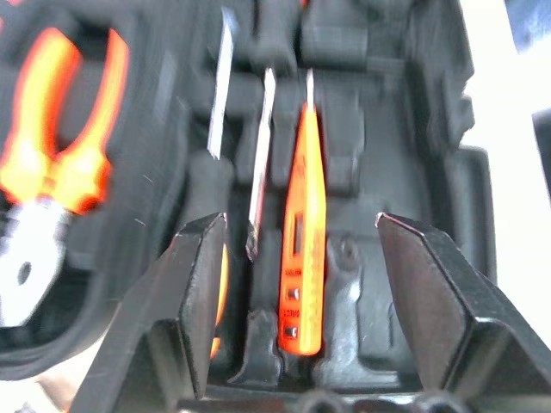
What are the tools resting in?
A black molded tool case

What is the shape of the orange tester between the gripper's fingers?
It is long and slim, narrowing to a thin tip at one end.

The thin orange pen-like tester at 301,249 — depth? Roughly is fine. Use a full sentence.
The camera sees the thin orange pen-like tester at 301,249 at a depth of 132mm.

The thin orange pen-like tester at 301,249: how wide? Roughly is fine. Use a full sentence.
The real width of the thin orange pen-like tester at 301,249 is roughly 18mm.

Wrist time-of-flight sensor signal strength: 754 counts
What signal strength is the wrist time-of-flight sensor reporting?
The sensor is reporting a signal strength of 754 counts.

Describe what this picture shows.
A black gripper is held over a black molded tool case containing a slim orange tester, a thin metal tool and, off to the left, a tool with orange handles.

